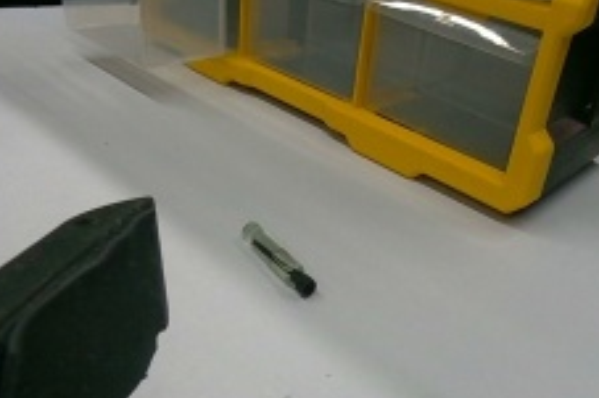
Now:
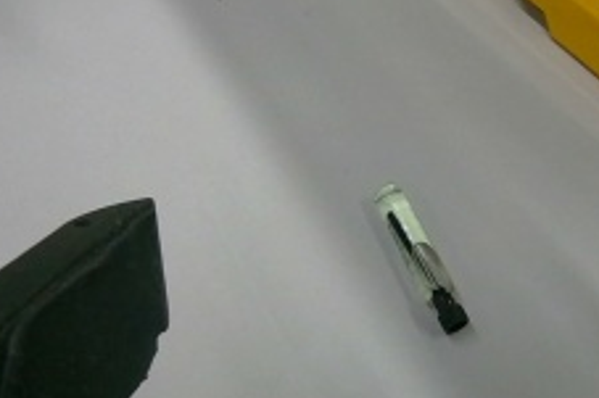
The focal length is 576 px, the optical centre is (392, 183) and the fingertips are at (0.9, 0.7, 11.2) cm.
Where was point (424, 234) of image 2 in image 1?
[278, 246]
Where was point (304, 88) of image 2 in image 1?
[180, 185]
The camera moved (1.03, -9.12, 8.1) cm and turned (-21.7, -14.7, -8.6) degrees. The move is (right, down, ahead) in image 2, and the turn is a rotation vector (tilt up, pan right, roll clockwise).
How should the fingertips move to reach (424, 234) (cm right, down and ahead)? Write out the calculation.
Match in image 1: (278, 246)
Lens distortion: small
Corrected for the turn = (278, 246) rotated by (21.7, 14.7, 8.6) degrees = (436, 17)
Shift in y = 17 - 234 = -217 px
Pixels from centre = 17 - 183 = -166 px
Depth = (focal length * move down - pixels from centre * move ahead) / shift = (576 * (-9.12) - (-166) * 8.1) / (-217) = (-5253.12 - (-1344.6)) / (-217) = -3908.52 / (-217) = 18.0 cm
Right of the camera = (x - centre x) * depth / focal length = (424 - 392) * 18.0 / 576 = 1.0 cm
Down from the camera = (y - centre y) * depth / focal length = (234 - 183) * 18.0 / 576 = 1.6 cm
Offset = (right, down, depth) - fingertips = (1.0, 1.6, 18.0) - (0.9, 0.7, 11.2) = (0.1, 0.9, 6.8) cm
Would the fingertips close on that exact spot? no
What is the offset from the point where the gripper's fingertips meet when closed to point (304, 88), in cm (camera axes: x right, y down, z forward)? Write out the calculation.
Match in image 1: (180, 185)
Lens distortion: small
Corrected for the turn = (180, 185) rotated by (21.7, 14.7, 8.6) degrees = (346, -60)
Shift in y = -60 - 88 = -148 px
Pixels from centre = -60 - 183 = -243 px
Depth = (focal length * move down - pixels from centre * move ahead) / shift = (576 * (-9.12) - (-243) * 8.1) / (-148) = (-5253.12 - (-1968.3)) / (-148) = -3284.82 / (-148) = 22.2 cm
Right of the camera = (x - centre x) * depth / focal length = (304 - 392) * 22.2 / 576 = -3.4 cm
Down from the camera = (y - centre y) * depth / focal length = (88 - 183) * 22.2 / 576 = -3.7 cm
Offset = (right, down, depth) - fingertips = (-3.4, -3.7, 22.2) - (0.9, 0.7, 11.2) = (-4.3, -4.4, 11.0) cm
Would the fingertips close on that exact spot? no
